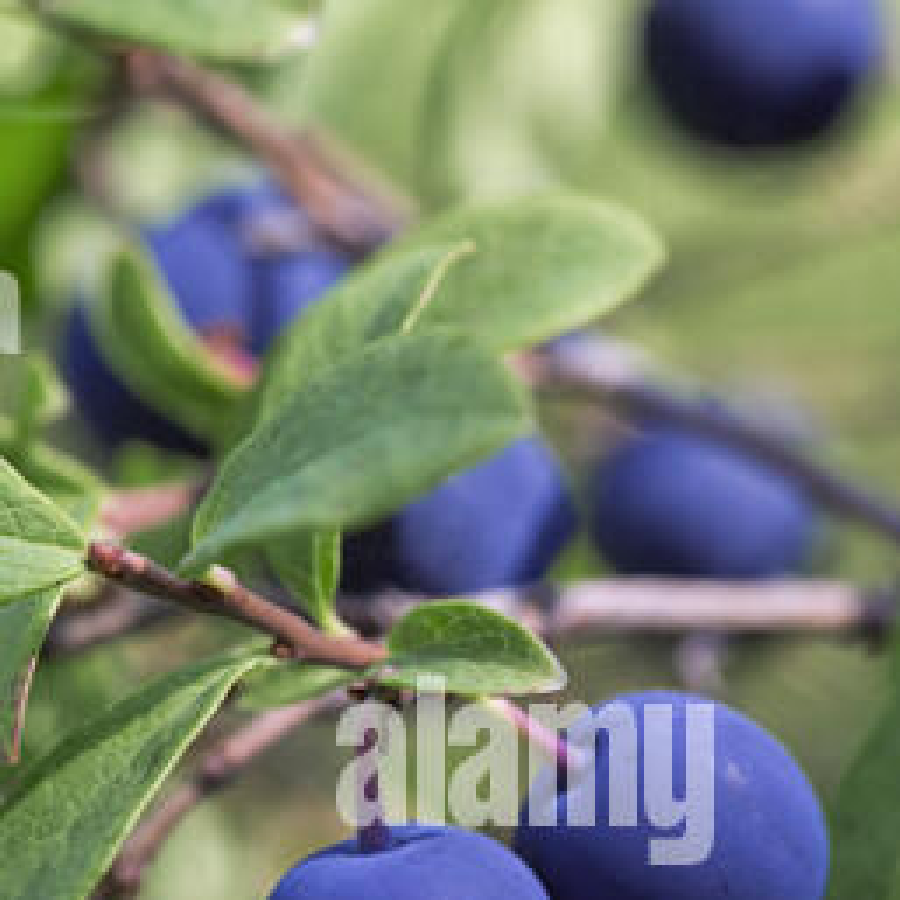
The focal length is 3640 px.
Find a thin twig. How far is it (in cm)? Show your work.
Pixel: (667, 607)
Edges: (344, 607), (898, 607)
Size in the image = 898 - 344 = 554 px
Real size ≈ 2.1 cm
Depth = focal length * real size / size in the image = 3640 * 2.1 / 554 = 13.8 cm
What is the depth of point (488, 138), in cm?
17.9
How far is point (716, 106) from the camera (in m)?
0.180
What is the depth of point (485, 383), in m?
0.102
